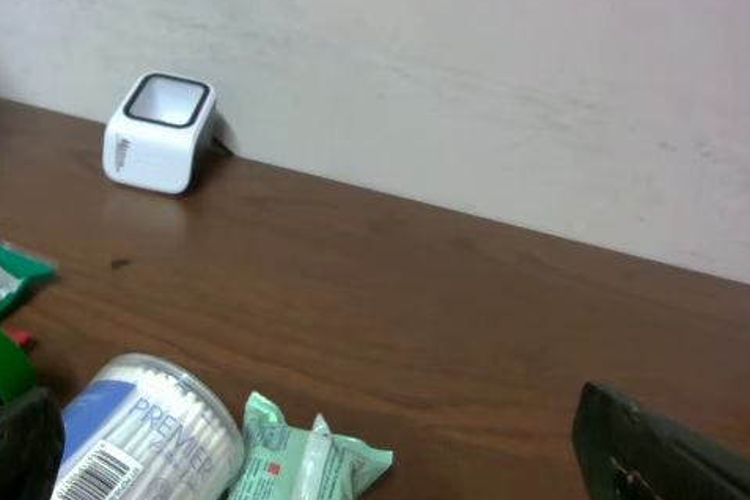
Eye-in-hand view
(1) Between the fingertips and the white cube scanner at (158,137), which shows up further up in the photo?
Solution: The white cube scanner at (158,137)
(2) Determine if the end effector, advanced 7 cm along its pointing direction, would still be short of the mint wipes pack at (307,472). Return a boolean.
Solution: True
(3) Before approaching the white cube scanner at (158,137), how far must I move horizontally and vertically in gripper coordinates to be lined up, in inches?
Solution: Left: 5.8 in / down: 1.5 in
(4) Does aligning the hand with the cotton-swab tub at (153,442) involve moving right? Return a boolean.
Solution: False
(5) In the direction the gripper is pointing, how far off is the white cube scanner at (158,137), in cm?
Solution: 41.3 cm
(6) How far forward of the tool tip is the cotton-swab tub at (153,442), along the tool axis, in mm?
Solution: 72 mm
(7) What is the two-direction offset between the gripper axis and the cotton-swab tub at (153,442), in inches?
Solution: Left: 2.3 in / down: 3.1 in
